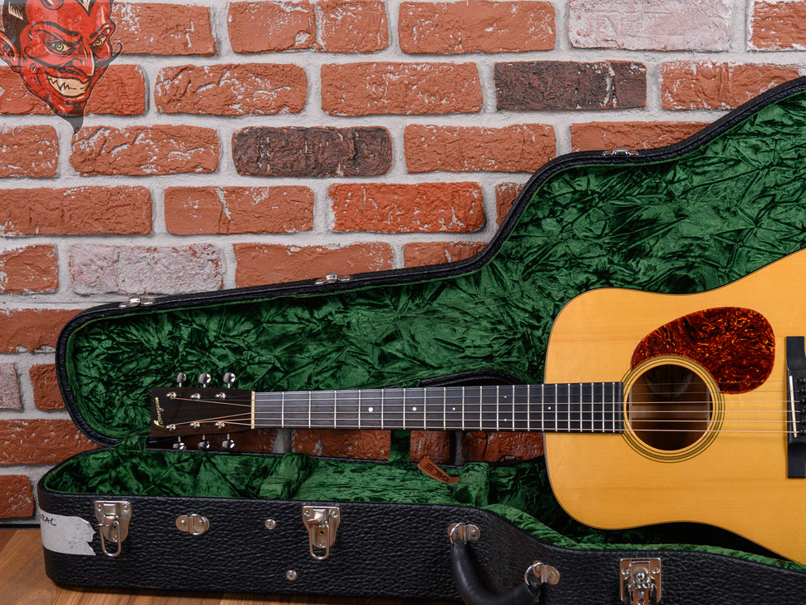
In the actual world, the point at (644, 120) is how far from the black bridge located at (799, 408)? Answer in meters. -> approx 0.461 meters
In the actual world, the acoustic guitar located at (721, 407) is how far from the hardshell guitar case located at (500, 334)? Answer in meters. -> approx 0.313 meters
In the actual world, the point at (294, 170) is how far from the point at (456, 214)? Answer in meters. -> approx 0.229 meters
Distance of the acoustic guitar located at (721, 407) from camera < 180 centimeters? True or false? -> true
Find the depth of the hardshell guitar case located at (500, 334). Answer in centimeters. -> It's 147.8 centimeters away.
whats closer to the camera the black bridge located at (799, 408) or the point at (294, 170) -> The black bridge located at (799, 408) is closer.
